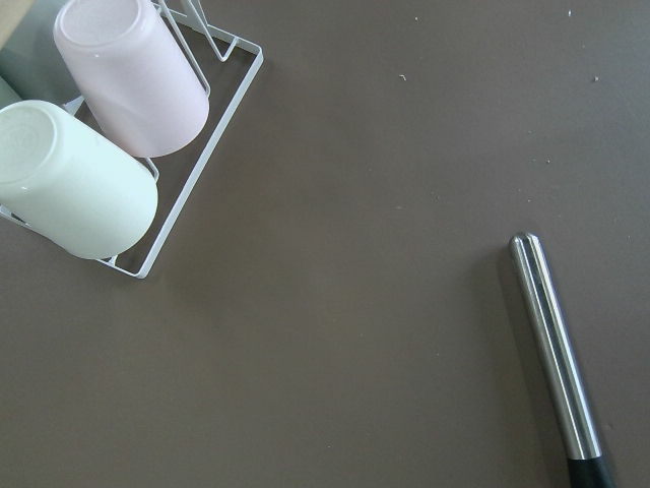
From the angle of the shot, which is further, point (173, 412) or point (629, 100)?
point (629, 100)

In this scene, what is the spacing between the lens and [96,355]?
1.221 feet

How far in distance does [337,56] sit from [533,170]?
0.20 metres

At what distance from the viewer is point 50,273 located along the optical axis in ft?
1.27

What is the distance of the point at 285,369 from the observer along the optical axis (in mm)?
370

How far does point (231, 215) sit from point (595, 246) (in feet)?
1.00

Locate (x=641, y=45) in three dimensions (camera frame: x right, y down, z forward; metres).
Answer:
(0.295, -0.188, 0.438)

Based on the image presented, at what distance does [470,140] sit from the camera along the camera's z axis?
41.5 centimetres

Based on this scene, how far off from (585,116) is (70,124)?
40.8 centimetres

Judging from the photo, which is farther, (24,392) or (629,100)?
(629,100)

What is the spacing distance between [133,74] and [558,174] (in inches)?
13.47

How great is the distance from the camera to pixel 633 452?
35.6 centimetres

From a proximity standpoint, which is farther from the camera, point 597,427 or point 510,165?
point 510,165

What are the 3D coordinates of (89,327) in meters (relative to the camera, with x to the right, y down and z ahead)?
(-0.188, 0.065, 0.377)

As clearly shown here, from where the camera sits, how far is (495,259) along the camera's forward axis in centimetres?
39.1

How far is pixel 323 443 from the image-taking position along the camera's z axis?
0.36m

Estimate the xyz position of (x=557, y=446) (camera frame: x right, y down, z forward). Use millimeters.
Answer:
(176, 152, 357)

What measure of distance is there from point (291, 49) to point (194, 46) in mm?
90

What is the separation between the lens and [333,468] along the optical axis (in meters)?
0.35

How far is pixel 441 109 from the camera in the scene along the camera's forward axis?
1.384 feet

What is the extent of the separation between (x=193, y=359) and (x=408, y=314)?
174mm
